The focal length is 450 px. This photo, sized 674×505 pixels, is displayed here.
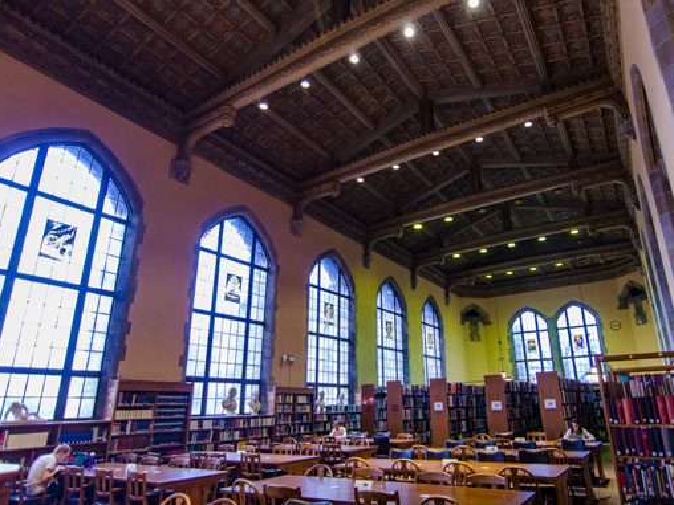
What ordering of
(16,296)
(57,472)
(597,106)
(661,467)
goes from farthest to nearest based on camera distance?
1. (597,106)
2. (16,296)
3. (57,472)
4. (661,467)

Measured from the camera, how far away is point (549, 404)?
9583 millimetres

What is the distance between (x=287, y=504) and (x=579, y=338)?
16.4 metres

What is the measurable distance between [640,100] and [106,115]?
27.0ft

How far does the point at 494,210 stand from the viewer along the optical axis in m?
14.1

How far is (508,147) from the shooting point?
10.9m

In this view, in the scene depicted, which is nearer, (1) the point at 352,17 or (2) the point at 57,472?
(2) the point at 57,472

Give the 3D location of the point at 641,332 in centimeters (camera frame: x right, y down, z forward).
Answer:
(1058, 276, 1482)

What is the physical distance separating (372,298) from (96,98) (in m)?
8.45

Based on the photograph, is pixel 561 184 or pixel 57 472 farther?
pixel 561 184

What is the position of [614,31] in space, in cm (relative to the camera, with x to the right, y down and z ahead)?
(422, -336, 651)

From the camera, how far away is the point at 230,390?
8.55m

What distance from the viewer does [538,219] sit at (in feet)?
47.3

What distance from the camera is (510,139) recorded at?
34.6 feet

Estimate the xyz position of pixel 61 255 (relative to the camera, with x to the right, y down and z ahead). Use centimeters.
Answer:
(-406, 4, 699)

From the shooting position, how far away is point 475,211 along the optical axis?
46.6 feet

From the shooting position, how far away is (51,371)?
21.7 ft

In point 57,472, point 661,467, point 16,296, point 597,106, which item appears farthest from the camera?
point 597,106

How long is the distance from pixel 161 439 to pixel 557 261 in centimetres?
1335

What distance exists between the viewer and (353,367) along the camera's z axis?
11.9 m

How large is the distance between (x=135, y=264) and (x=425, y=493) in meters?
5.99

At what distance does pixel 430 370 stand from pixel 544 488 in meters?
10.4
